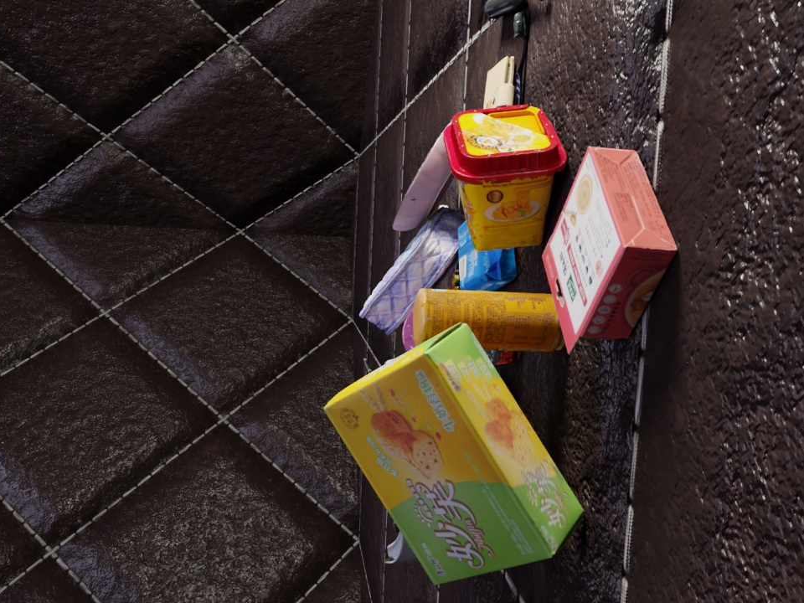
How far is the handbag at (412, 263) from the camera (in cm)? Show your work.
Edge pixels: (460, 212), (373, 325)
Physical size ≈ 21.3 cm
Apparent size = √((460 - 373)² + (325 - 212)²) = 143 px
Focal length ≈ 770 px
Depth = focal length · physical size / apparent size = 770 · 21.3 / 143 = 114.7 cm
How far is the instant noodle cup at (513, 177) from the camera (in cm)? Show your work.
Edge pixels: (505, 106), (505, 249)
Physical size ≈ 15.0 cm
Apparent size = 249 - 106 = 143 px
Depth = focal length · physical size / apparent size = 770 · 15.0 / 143 = 80.8 cm
